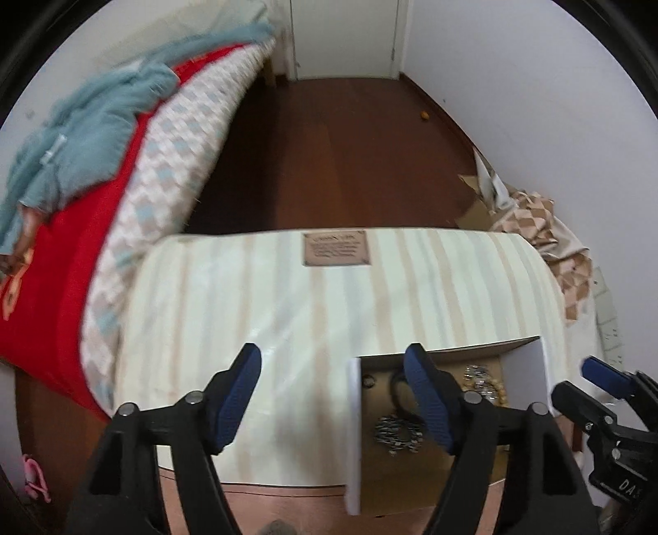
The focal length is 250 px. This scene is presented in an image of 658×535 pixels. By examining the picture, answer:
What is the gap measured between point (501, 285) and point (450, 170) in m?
1.015

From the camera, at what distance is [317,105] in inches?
51.75

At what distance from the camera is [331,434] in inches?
7.93

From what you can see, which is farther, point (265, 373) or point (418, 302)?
point (418, 302)

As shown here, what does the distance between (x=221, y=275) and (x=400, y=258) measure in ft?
0.682

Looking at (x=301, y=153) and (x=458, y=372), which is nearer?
(x=458, y=372)

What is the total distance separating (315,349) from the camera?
0.237 meters

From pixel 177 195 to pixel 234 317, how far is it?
263 millimetres

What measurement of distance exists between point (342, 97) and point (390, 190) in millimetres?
978

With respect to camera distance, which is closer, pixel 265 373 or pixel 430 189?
pixel 265 373

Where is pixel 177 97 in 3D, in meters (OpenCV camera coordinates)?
(-0.436, -0.515, 0.472)

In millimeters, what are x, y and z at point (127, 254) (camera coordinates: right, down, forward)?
(-286, -34, 268)

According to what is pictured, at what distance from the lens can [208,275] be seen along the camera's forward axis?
271mm

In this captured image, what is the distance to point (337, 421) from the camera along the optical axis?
0.207 m

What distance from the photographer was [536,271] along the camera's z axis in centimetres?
26.9

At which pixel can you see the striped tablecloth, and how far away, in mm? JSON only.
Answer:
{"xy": [288, 313], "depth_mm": 254}

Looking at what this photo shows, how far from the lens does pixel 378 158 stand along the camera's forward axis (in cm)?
105.4

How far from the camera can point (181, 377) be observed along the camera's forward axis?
0.719ft
